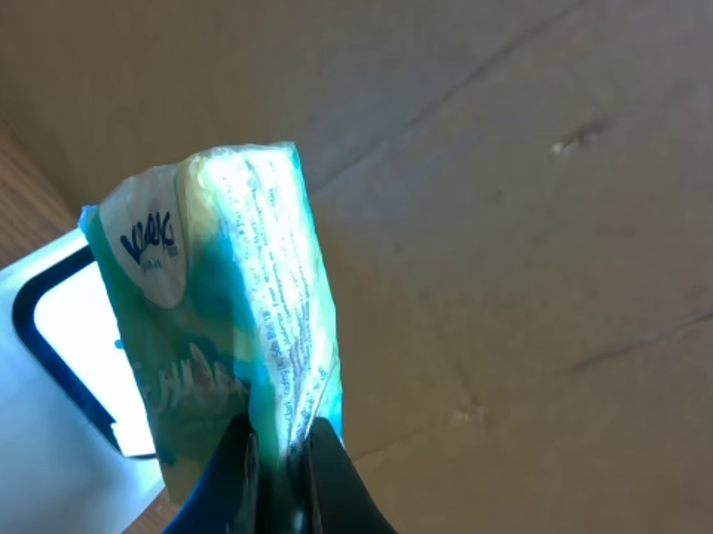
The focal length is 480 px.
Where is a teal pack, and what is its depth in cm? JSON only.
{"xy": [201, 230], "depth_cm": 8.0}
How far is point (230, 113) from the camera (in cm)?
23.5
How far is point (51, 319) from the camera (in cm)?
15.4
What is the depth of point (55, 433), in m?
0.14
